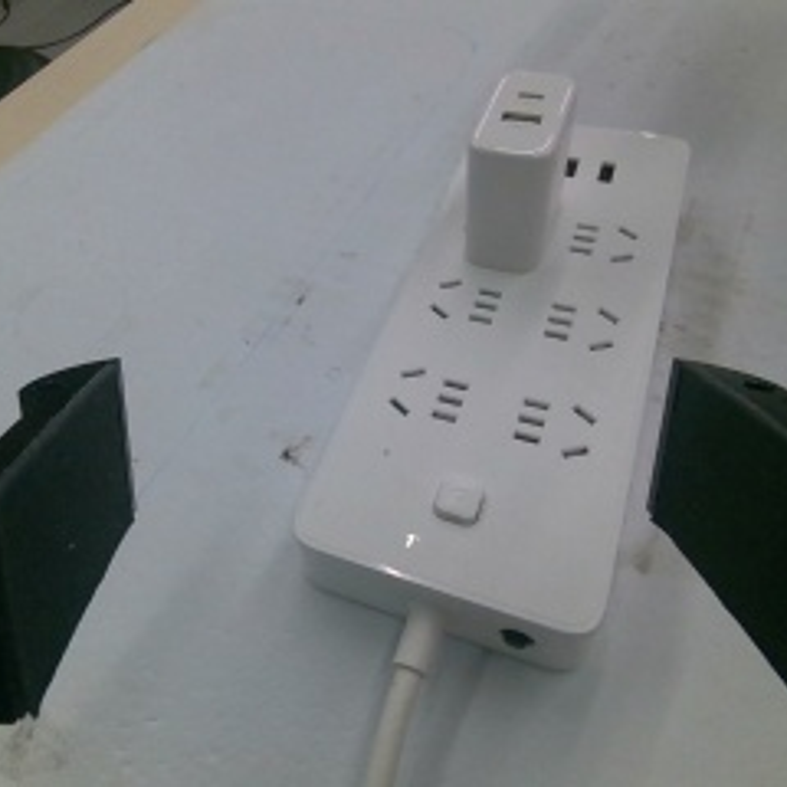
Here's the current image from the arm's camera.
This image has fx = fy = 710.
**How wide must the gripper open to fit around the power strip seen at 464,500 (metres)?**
0.084 m

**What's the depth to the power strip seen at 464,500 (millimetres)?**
198 mm

